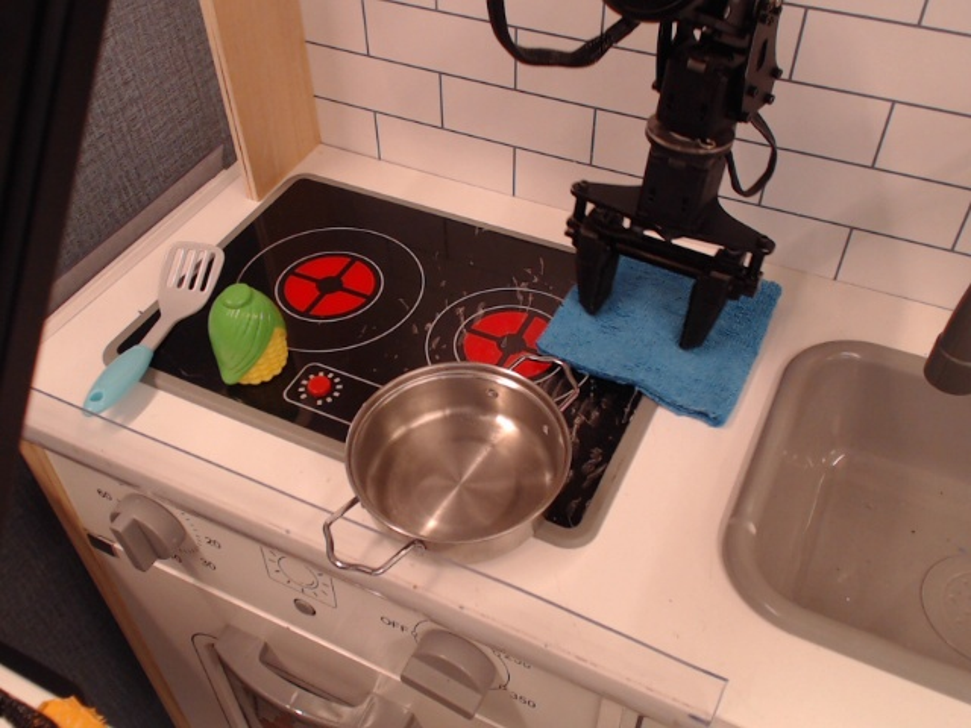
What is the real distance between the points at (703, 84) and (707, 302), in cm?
10.4
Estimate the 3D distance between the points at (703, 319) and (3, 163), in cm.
35.5
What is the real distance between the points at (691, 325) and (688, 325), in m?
0.002
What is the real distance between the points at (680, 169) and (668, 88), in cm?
3.7
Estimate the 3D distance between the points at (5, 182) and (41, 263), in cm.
1.7
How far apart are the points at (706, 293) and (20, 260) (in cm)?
34.2
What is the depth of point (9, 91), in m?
0.15
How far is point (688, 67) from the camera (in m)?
0.40
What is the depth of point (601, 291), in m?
0.49
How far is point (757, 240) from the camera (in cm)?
43.8
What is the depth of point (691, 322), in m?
0.46
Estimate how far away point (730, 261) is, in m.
0.44
